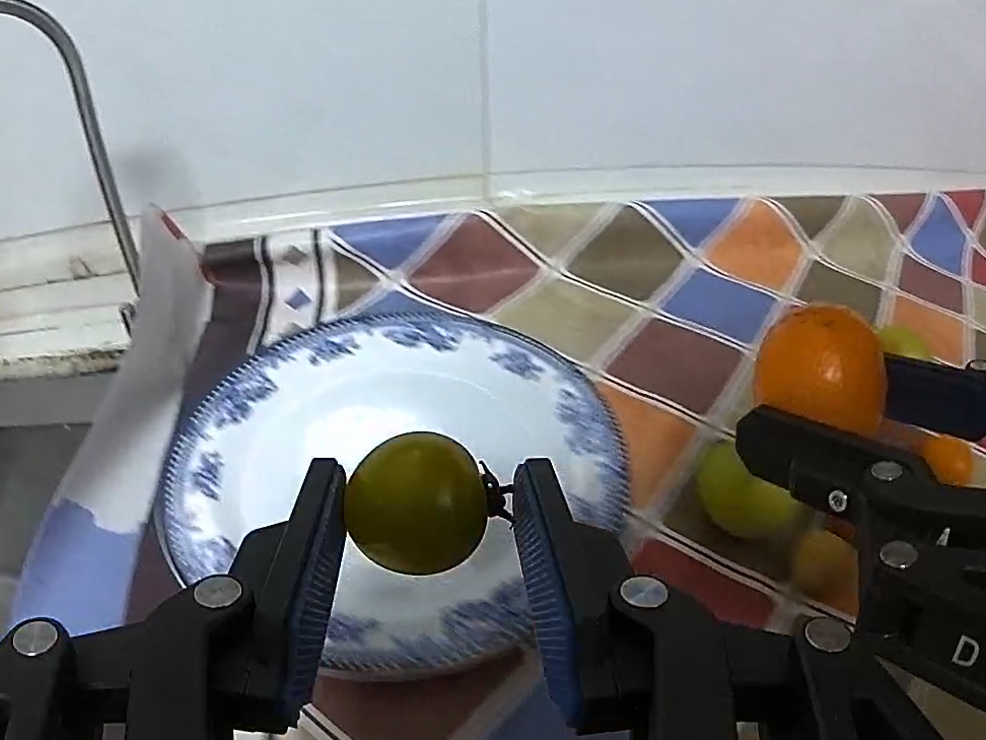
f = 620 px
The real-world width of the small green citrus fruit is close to 28 millimetres.
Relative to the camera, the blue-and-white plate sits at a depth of 327 millimetres.
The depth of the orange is 135 millimetres.
